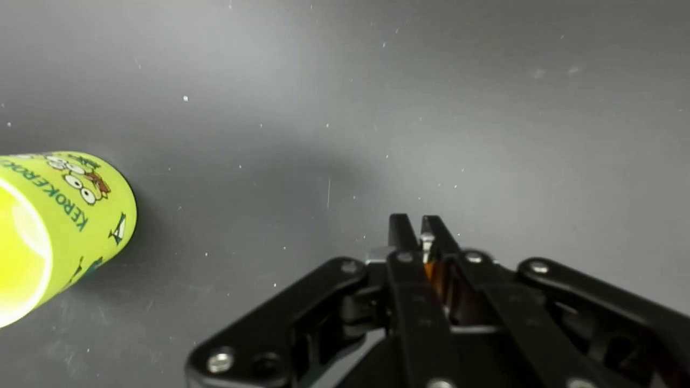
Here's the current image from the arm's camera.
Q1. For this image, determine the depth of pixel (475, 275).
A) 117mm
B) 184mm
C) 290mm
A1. A

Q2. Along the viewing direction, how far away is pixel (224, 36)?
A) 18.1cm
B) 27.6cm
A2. B

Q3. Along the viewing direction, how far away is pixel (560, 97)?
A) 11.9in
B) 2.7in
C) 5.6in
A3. A

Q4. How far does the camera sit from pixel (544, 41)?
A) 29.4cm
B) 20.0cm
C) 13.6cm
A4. A

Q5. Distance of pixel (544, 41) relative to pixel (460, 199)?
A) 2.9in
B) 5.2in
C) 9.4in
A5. B

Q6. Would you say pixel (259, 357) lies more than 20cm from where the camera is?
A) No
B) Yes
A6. A

